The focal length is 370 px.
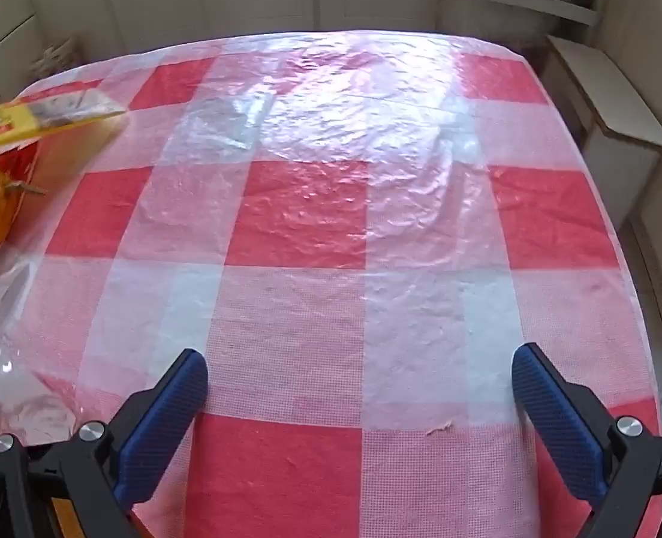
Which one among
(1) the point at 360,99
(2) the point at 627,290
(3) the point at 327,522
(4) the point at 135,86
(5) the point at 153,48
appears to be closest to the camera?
(3) the point at 327,522

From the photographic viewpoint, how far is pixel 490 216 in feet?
0.525

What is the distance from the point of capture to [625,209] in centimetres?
59.0

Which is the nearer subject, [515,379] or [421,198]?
[515,379]

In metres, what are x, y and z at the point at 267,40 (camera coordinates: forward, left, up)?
(0.268, 0.058, 0.192)

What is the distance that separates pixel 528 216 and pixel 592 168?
0.551 m

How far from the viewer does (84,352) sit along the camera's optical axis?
137 millimetres

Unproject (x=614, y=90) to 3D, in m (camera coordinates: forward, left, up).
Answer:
(0.526, -0.576, 0.363)

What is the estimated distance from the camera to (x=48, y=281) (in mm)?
158

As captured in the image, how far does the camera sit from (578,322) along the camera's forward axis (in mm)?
128

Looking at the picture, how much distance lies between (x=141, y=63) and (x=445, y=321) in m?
0.340

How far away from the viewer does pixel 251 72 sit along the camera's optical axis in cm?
24.1

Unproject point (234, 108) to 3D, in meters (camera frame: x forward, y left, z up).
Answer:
(0.218, 0.064, 0.103)

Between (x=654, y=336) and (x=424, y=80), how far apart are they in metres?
0.663

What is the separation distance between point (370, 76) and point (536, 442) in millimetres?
232

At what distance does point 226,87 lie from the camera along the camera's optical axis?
0.232m

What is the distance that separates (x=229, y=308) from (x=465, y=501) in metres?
0.115

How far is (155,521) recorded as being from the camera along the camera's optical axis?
10.0 centimetres

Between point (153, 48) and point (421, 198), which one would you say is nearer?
point (421, 198)

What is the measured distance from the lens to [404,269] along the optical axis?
0.149 metres

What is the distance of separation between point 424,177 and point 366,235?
0.046 meters

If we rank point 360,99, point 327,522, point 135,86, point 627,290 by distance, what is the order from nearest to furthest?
point 327,522, point 627,290, point 360,99, point 135,86
